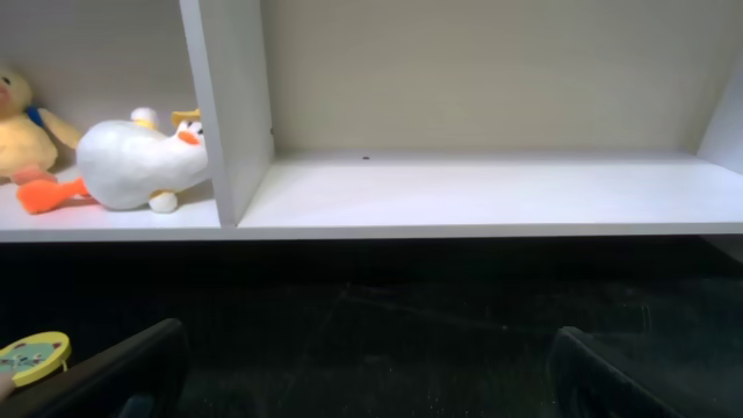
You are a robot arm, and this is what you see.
From the fingertips, how would one move along the gripper's axes to arrive at the shelf divider? Answer in cm. Leave out the unit. Use signs: + is right and up and forward. -> (-12.0, +0.5, +23.5)
Is the white duck plush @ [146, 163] right of the gripper or left of it? -> left
What is the projected distance from the fingertips to the white duck plush along the approach direction? Answer in cm. Leave out the unit. -> 21.6
